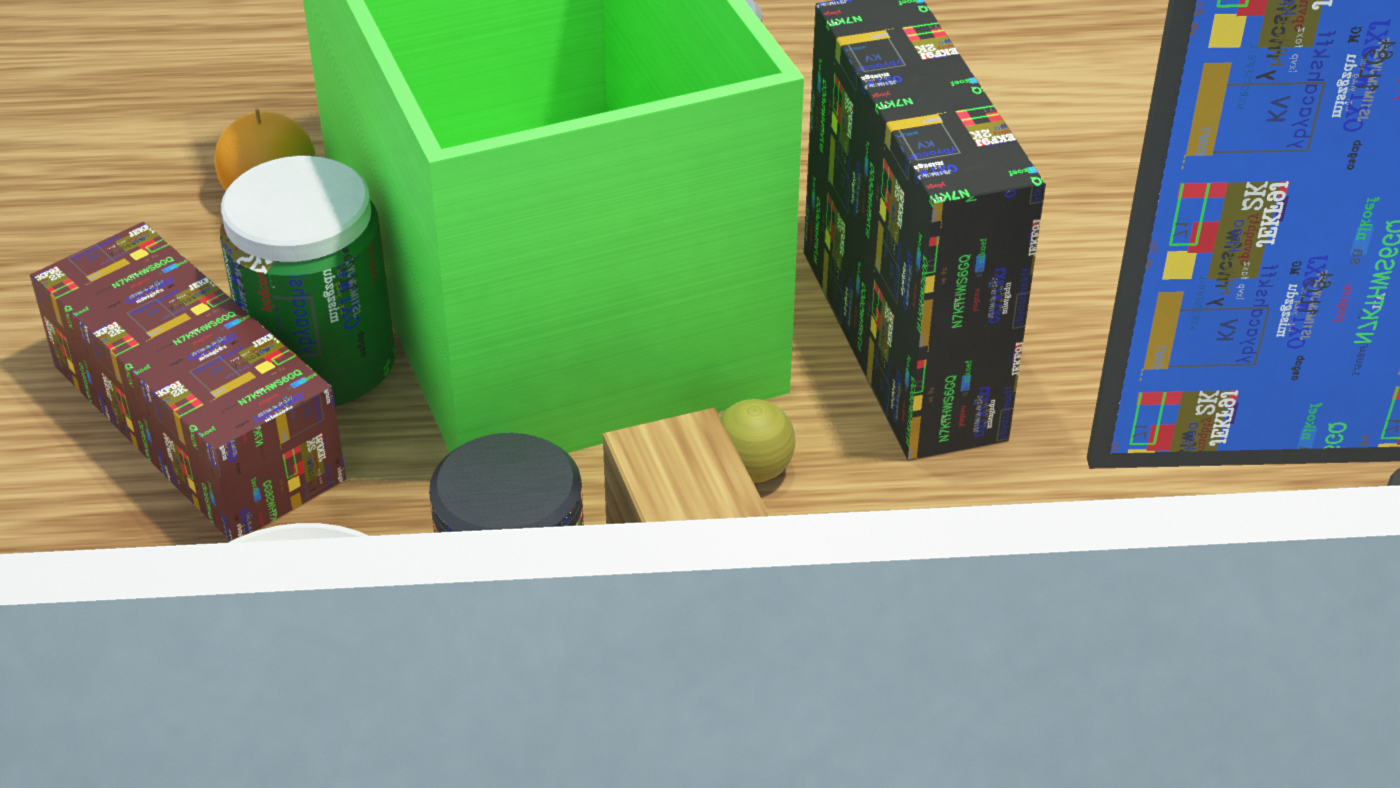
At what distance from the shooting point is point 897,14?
118.2 cm

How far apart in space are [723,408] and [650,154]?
7.75 inches

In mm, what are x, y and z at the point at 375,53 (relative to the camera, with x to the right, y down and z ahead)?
(-169, -178, 1086)

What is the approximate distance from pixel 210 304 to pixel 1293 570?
2.343ft

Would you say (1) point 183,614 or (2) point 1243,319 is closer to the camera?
(1) point 183,614

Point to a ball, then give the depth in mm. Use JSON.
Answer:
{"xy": [760, 437], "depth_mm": 1133}

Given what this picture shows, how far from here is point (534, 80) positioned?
136.9 centimetres

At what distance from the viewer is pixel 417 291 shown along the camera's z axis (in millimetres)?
1146

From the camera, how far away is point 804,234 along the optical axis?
51.38 inches

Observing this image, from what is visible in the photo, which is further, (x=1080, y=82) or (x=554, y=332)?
(x=1080, y=82)

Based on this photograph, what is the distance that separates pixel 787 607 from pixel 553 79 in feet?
2.668

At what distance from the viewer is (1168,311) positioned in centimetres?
96.6

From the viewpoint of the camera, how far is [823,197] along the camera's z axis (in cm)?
124.8

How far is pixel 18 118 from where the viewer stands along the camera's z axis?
1.421m

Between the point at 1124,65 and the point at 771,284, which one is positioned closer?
the point at 771,284

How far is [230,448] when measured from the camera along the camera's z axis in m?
1.088

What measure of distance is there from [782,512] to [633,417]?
0.343 ft

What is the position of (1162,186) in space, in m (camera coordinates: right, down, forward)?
(0.204, -0.091, 0.916)
